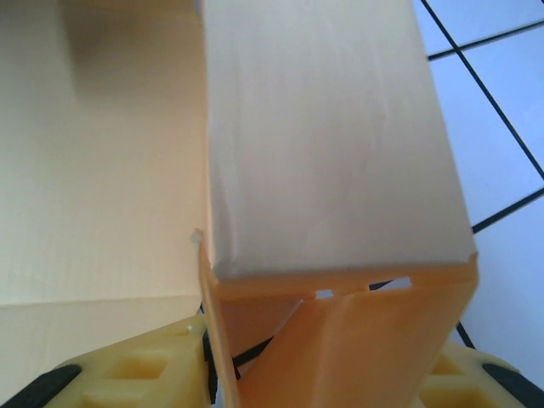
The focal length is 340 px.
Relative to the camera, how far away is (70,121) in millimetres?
147

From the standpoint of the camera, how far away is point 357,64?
0.07 meters

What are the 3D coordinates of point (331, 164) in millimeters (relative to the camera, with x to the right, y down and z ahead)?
(11, -8, 60)

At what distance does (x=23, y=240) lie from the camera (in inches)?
5.09

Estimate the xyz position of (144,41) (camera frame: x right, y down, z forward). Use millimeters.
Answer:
(-64, -83, 167)

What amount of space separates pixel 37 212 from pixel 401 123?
138mm

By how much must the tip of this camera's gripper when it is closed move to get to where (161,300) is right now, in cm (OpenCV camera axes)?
(-4.6, 0.2, 3.9)

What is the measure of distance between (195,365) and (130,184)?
0.10 metres

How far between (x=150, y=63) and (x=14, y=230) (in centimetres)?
9.6

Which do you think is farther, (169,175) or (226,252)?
(169,175)

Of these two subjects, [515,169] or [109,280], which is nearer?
[109,280]

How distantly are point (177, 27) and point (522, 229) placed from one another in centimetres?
21.1

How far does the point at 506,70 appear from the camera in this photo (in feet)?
0.70

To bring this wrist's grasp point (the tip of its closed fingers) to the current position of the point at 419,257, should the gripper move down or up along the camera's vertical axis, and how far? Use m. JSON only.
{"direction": "up", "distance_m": 0.026}

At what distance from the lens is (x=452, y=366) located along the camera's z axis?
63 millimetres

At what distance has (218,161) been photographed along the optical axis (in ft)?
0.19

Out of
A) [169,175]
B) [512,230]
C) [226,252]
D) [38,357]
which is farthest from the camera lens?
[512,230]

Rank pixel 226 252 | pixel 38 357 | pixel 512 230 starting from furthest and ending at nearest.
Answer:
pixel 512 230
pixel 38 357
pixel 226 252

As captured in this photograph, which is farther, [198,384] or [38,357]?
[38,357]

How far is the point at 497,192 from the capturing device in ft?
0.60

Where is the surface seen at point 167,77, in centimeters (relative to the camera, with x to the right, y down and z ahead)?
(-5.1, -6.3, 16.3)

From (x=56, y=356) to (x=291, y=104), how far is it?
12.3cm

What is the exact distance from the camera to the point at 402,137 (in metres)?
0.06

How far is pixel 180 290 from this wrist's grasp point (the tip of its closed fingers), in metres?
0.06

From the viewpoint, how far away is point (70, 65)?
0.15 meters

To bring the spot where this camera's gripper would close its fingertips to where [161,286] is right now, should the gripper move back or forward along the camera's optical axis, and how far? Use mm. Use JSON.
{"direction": "forward", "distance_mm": 40}

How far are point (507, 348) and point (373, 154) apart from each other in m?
0.15
